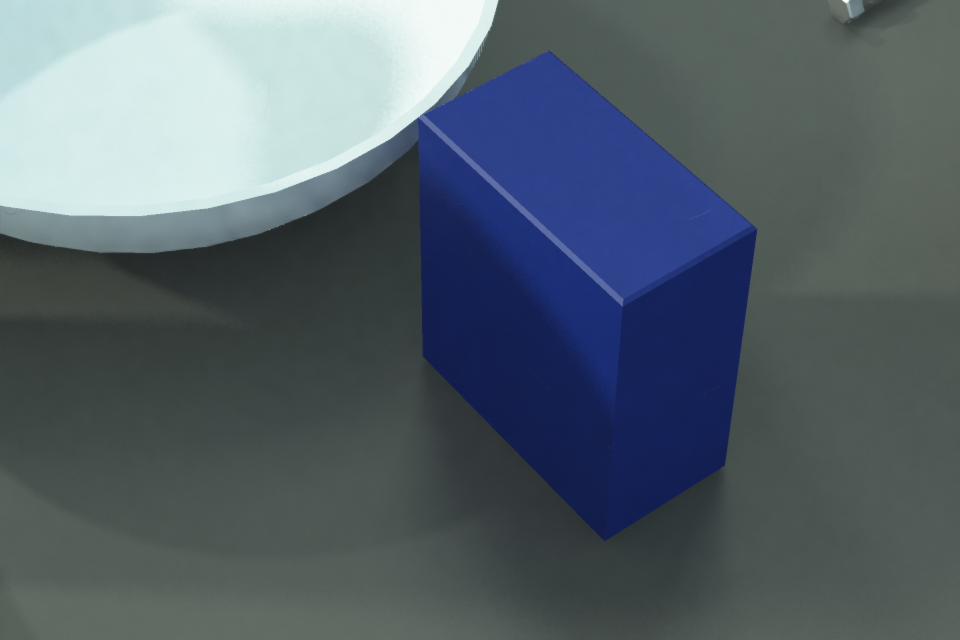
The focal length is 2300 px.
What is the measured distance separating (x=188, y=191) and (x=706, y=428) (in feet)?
0.460

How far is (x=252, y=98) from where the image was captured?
554 millimetres

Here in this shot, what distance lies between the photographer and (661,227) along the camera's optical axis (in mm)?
430

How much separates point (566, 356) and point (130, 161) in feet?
0.469

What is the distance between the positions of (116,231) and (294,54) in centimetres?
10.3

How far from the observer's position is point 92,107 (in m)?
0.552

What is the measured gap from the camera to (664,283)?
0.422 metres

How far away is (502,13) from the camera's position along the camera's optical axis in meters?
0.582

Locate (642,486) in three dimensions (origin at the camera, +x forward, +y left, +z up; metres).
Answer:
(0.466, -0.033, -0.034)

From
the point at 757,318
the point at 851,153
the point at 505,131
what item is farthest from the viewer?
the point at 851,153

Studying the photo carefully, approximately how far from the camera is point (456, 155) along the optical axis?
444 mm

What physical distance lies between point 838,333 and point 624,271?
103 mm

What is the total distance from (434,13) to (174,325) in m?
0.102

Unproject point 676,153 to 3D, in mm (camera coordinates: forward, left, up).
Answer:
(548, -47, 40)

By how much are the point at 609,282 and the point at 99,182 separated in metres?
0.162

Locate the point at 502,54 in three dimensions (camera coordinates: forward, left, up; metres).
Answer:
(0.571, -0.006, 0.066)

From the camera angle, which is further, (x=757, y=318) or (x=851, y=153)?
(x=851, y=153)

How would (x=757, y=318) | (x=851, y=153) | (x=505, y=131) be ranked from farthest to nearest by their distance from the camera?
(x=851, y=153)
(x=757, y=318)
(x=505, y=131)

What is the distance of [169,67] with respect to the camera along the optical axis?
56.1cm

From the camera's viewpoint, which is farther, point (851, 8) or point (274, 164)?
point (851, 8)

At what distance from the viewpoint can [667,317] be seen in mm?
430

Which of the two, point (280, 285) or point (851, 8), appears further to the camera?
point (851, 8)

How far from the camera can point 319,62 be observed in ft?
1.844
